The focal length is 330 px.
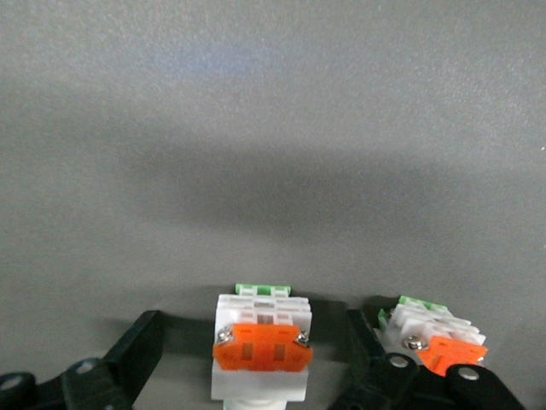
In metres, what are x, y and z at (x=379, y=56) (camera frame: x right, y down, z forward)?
(0.038, -0.055, 0.120)

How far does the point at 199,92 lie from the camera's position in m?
0.119

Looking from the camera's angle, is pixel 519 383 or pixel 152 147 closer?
pixel 152 147

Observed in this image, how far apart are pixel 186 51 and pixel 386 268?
0.119 metres

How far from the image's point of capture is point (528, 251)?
148mm

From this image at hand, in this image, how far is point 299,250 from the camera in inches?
5.53

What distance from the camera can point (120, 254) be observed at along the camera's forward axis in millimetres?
136

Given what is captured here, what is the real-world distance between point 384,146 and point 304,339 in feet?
0.264

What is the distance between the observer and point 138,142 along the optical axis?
0.123 metres

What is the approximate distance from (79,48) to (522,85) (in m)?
0.163

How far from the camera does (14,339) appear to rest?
14.4 centimetres

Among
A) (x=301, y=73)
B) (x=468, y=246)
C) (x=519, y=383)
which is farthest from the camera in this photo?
(x=519, y=383)

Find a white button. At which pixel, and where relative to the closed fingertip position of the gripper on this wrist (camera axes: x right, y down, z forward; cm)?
[259,386], offset (0.4, 0.5, -3.9)

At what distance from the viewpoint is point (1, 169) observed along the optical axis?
12.3 cm

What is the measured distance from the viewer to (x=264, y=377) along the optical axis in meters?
0.124

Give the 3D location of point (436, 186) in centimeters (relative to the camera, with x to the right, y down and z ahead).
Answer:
(6.6, -0.9, 13.6)

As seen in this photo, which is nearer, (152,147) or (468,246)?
(152,147)

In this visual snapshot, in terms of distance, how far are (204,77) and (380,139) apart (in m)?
0.071
